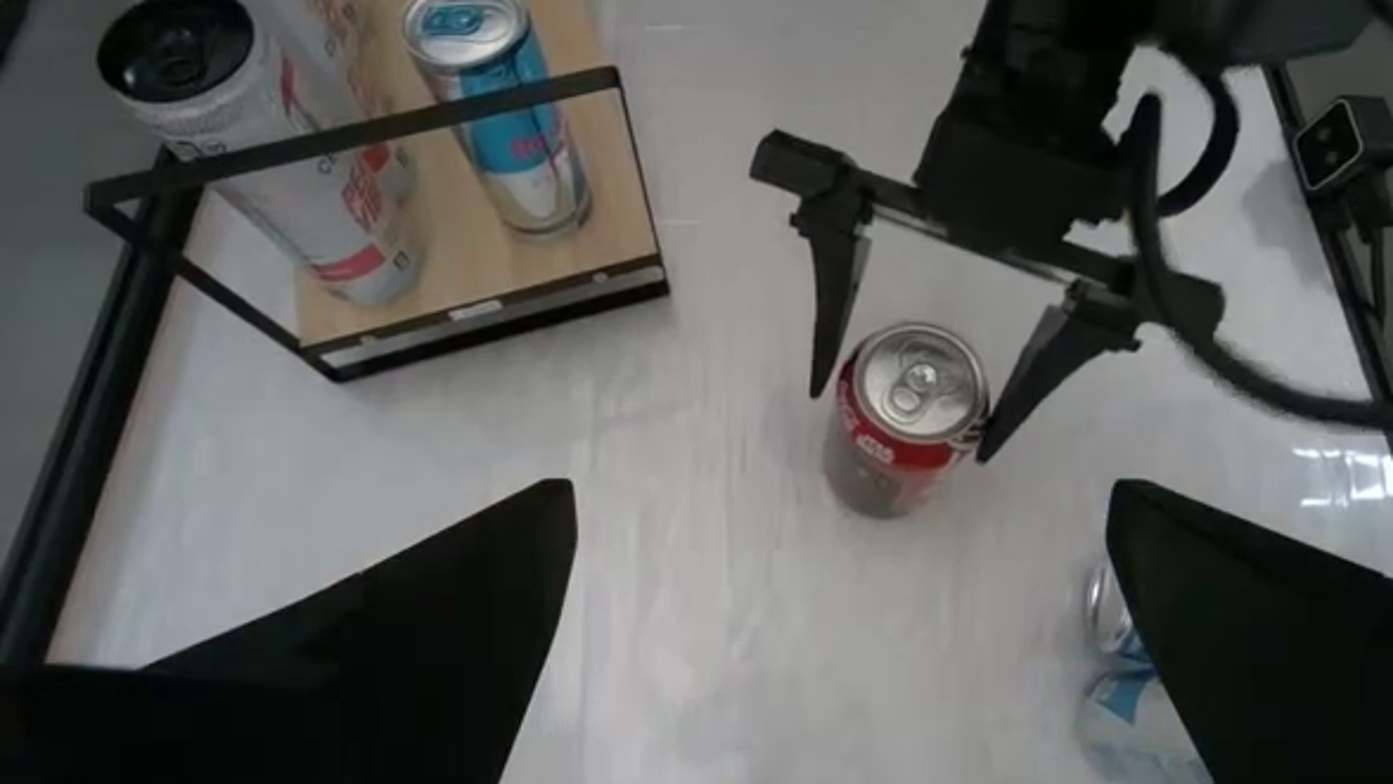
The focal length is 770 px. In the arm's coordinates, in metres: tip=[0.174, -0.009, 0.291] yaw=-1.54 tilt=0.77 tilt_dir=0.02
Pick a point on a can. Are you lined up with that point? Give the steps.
Can: pixel (913, 392)
Going straight down, the gripper lands at: (779, 661)
Offset right in the picture ≈ 0.052 m
Offset up in the picture ≈ 0.095 m
Picture right, in the arm's axes = (cos(yaw), sin(yaw)) = (cos(-1.54), sin(-1.54)) = (0.031, -1.000)
Picture up, in the arm's axes = (-sin(yaw), cos(yaw)) = (1.000, 0.031)
Move = offset right · picture right + offset up · picture up = 0.052 · (0.031, -1.000) + 0.095 · (1.000, 0.031) = (0.097, -0.049) m
Goal = tip + move = (0.174, -0.009) + (0.097, -0.049) = (0.271, -0.058) m
Length of the move = √(0.097² + (-0.049)²) = 0.109 m
Lined up (within 0.02 m)? 0.109 ≥ 0.02, so no
